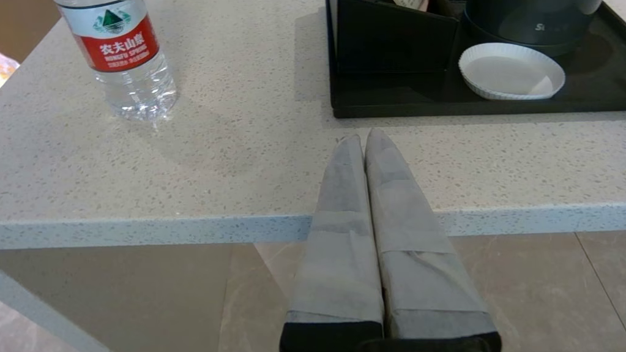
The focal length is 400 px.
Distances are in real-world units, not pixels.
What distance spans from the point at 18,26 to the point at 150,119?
2014 millimetres

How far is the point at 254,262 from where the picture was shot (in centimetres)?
129.0

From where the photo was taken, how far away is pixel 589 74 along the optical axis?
406mm

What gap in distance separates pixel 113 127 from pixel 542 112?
41.3cm

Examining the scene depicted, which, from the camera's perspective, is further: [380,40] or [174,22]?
[174,22]

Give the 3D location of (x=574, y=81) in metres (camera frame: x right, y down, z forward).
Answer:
(0.275, -0.099, 0.399)

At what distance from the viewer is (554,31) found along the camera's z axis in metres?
0.410

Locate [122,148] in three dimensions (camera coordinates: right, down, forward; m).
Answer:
(-0.172, -0.025, 0.362)

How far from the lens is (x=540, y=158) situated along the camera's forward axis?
33.8 cm

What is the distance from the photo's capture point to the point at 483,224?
1.035 ft

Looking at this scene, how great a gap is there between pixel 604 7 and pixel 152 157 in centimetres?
55.6

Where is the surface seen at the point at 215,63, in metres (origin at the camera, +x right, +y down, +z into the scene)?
(-0.108, -0.126, 0.443)

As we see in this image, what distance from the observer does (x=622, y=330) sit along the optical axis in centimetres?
106.1

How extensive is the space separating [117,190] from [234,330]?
0.938m

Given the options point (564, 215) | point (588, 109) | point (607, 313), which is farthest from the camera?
point (607, 313)

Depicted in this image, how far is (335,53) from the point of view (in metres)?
0.426

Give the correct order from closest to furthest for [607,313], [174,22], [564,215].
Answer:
[564,215] < [174,22] < [607,313]

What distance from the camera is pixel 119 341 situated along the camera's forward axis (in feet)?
1.979

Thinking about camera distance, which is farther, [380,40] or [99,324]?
[99,324]

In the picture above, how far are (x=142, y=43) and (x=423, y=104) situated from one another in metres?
0.248

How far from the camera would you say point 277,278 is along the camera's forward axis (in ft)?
4.119

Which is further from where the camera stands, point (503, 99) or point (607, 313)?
point (607, 313)

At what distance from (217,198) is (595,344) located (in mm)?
1198
